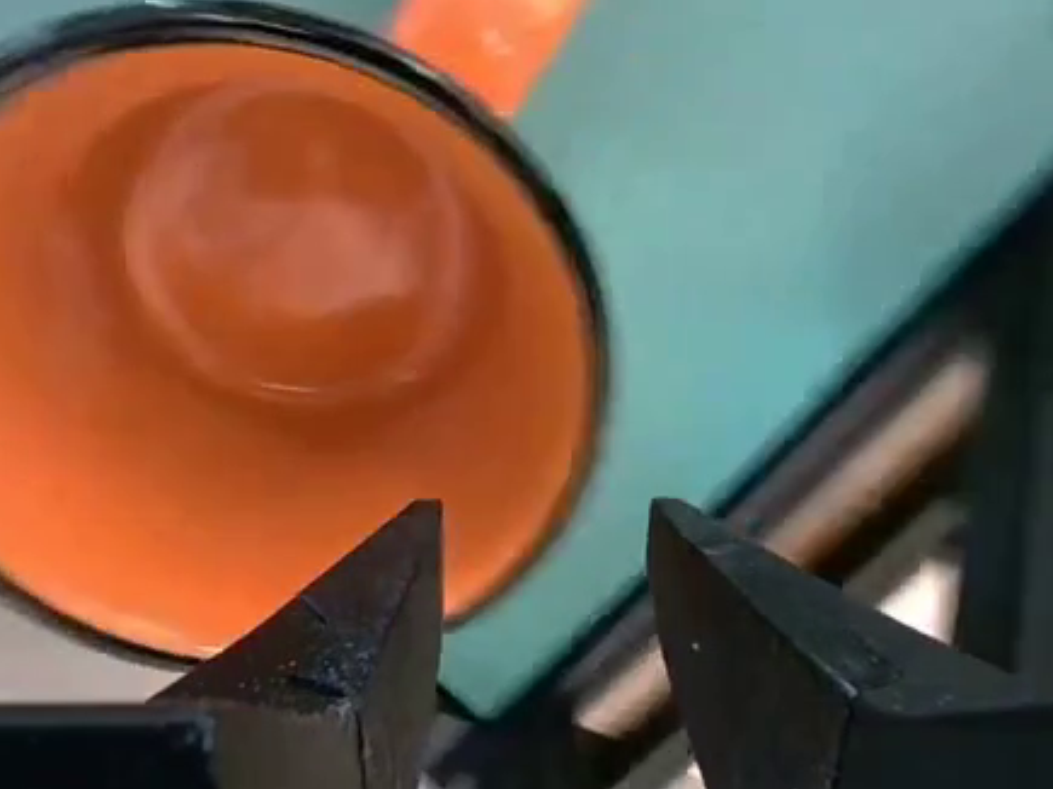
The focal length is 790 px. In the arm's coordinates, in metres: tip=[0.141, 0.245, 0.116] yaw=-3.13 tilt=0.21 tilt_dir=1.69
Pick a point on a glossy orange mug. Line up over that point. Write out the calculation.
Glossy orange mug: at (221, 313)
Where the gripper would land: (546, 431)
Offset right in the image ~ -0.073 m
Offset up in the image ~ -0.007 m, after correcting for the viewing angle (in raw pixels, the point is above the landing spot)
Image right, in the arm's axes = (cos(yaw), sin(yaw)) = (cos(-3.13), sin(-3.13)) = (-1.000, -0.012)
Image up, in the arm's axes = (-sin(yaw), cos(yaw)) = (0.012, -1.000)
Move = offset right * image right + offset up * image up = -0.073 * (-1.000, -0.012) + (-0.007) * (0.012, -1.000) = (0.073, 0.008) m
New position = tip + move = (0.141, 0.245) + (0.073, 0.008) = (0.214, 0.253) m
Length of the move = sqrt(0.073**2 + 0.008**2) = 0.073 m
Lined up to begin with (within 0.02 m)? 0.073 >= 0.02, so no
